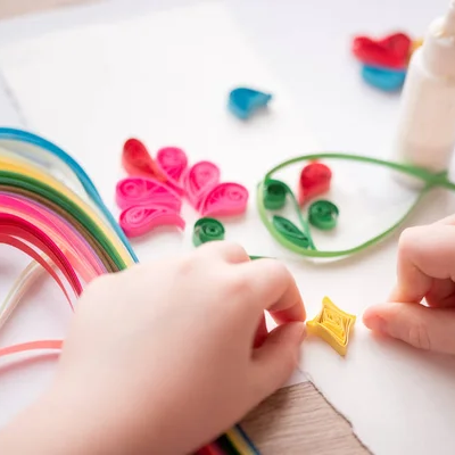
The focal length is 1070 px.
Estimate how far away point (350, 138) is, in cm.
46.2
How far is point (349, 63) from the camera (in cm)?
49.5
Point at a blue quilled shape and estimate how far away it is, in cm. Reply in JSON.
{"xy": [247, 101], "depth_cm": 45.9}
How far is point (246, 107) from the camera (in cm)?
45.9
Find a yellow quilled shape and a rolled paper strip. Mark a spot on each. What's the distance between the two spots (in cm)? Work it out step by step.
Yellow quilled shape: at (332, 325), depth ≈ 38.3 cm
Rolled paper strip: at (148, 218), depth ≈ 41.4 cm
Gap in the image plane ≈ 7.9 cm
Depth gap = 41.4 - 38.3 = 3.1 cm
Distance = √(gap in the image plane² + depth gap²) = √(7.9² + 3.1²) = 8.5 cm
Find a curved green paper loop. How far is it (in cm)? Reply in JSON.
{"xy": [377, 239], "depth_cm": 42.1}
